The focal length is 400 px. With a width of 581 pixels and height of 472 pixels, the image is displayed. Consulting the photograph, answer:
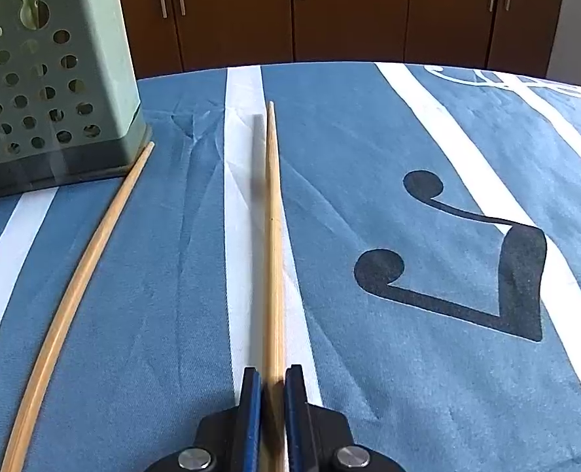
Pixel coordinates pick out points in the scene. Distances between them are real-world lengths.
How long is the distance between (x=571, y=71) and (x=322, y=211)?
1751 millimetres

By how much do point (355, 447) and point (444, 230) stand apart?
0.127m

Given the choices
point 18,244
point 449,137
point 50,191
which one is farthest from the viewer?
point 449,137

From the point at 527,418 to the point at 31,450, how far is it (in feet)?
0.569

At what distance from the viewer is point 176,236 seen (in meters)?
0.178

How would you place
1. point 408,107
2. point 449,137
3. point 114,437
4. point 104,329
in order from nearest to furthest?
point 114,437 → point 104,329 → point 449,137 → point 408,107

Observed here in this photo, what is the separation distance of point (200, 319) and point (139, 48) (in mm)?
1278

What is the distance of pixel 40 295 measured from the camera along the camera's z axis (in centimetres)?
15.3

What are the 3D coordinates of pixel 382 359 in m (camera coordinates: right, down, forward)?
(0.032, 0.042, 0.132)

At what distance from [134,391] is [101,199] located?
0.382 feet

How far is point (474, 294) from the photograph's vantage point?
15.2 cm

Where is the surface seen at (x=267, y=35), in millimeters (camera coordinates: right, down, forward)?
(-70, -666, 1221)

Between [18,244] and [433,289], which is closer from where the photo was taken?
[433,289]

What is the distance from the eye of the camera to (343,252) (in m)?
0.169

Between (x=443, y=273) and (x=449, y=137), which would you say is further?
(x=449, y=137)

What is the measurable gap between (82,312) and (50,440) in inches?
2.17

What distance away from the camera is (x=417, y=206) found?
192 mm

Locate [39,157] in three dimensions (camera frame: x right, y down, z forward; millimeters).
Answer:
(-144, -49, 199)

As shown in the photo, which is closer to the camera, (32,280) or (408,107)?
(32,280)

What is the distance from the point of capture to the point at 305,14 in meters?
1.189

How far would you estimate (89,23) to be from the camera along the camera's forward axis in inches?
6.02

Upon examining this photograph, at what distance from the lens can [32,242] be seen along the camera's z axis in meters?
0.178

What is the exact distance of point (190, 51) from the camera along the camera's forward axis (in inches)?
47.42
